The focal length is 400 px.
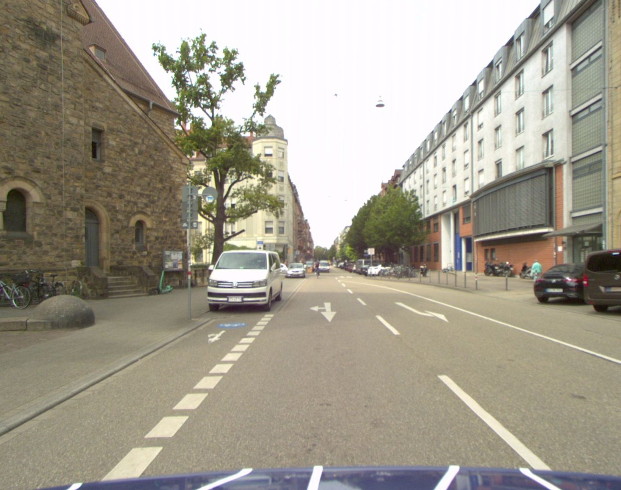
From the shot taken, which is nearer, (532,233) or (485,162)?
(532,233)

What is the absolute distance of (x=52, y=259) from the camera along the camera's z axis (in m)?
14.3

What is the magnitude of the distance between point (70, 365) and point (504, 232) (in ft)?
97.8

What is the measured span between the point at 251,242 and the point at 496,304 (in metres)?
44.1

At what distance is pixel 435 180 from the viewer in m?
51.8

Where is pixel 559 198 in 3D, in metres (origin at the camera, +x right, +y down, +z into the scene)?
(15.35, -2.82, 24.46)

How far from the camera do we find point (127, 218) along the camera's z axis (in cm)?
1830

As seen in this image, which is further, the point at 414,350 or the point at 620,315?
the point at 620,315

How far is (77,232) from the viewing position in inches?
595

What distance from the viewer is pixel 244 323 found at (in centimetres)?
1071

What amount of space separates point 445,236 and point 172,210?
1440 inches

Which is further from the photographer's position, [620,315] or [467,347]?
[620,315]

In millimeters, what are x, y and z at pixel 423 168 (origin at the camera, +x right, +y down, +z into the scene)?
(16306, -10804, 57780)

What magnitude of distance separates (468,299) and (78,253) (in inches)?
624

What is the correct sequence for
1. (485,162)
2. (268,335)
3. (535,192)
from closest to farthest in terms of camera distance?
(268,335) < (535,192) < (485,162)

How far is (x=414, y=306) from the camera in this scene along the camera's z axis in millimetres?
14476

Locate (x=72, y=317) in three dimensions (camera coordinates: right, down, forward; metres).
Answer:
(-5.27, 1.62, 8.97)

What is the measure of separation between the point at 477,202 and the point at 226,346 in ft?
108

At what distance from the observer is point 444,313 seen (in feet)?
41.3

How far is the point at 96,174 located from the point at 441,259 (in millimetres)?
40576

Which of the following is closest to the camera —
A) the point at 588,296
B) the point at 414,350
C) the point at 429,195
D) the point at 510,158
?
the point at 414,350

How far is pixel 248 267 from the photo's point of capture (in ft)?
45.8

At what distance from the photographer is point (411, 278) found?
1375 inches
